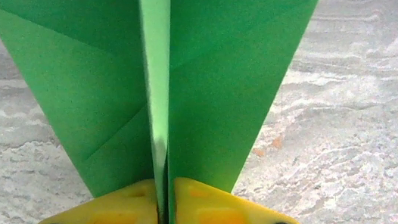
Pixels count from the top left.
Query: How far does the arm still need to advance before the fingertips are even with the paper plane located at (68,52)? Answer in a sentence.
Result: The approach depth from the fingertips to the paper plane located at (68,52) is about 0.9 centimeters.
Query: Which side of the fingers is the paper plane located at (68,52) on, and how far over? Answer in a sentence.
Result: To be in line with the paper plane located at (68,52), the fingertips should slide 2.7 centimeters to the left.
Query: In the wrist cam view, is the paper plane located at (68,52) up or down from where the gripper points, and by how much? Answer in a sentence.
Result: In the gripper frame, the paper plane located at (68,52)'s up/down displacement from the approach line is 4.4 centimeters up.
